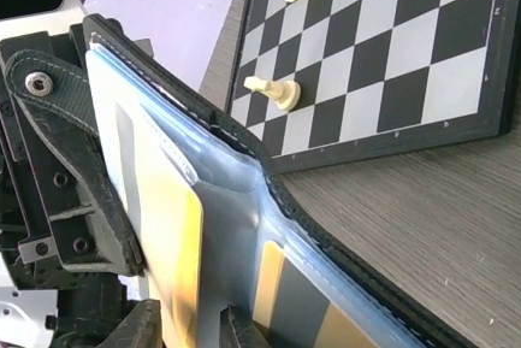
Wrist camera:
If a robot used the gold card at (169, 234)'s position as its estimate of where the striped card at (301, 312) is, which way would that estimate be off in the image, left or right?
a. right
b. left
b
Moving the center of a region of interest from the gold card at (169, 234) over to the striped card at (301, 312), is the horizontal move to the right or left?
a. left
b. right
b
